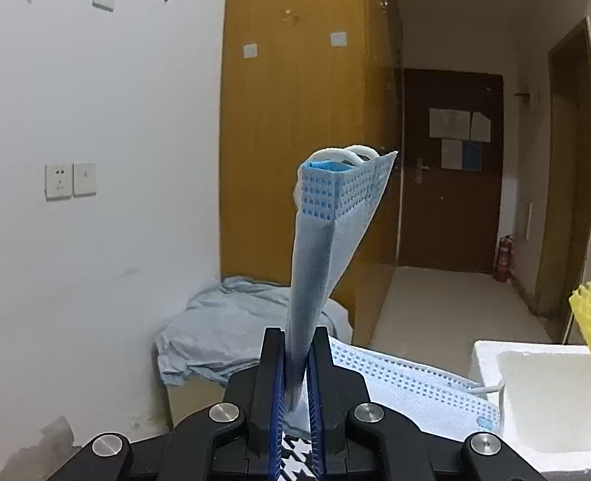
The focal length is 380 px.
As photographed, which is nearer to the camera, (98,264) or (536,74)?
(98,264)

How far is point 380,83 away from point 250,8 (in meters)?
0.79

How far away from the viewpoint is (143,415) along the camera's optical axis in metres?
1.16

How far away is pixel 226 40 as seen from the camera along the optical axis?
1428 mm

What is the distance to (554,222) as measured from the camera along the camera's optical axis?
236.1 centimetres

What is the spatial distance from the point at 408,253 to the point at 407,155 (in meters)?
1.01

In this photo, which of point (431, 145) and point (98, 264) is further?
point (431, 145)

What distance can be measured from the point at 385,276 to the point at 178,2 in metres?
2.17

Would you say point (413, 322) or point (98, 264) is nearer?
point (98, 264)

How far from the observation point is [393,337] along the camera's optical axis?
2311mm

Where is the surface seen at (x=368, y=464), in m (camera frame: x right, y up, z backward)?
(0.015, -0.047, -0.068)

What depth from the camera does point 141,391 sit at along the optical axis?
115.1 centimetres

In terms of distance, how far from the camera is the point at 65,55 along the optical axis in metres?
0.74

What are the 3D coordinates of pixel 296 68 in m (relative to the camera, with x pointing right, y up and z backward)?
(0.004, 0.663, -1.363)

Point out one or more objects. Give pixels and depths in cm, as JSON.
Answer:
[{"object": "white foam box", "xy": [538, 391], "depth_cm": 28.8}, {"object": "pale blue pleated face mask", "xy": [333, 237], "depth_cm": 9.1}]

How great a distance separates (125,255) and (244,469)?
3.661ft

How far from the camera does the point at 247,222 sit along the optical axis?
155.8cm

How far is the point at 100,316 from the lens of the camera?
0.97 metres
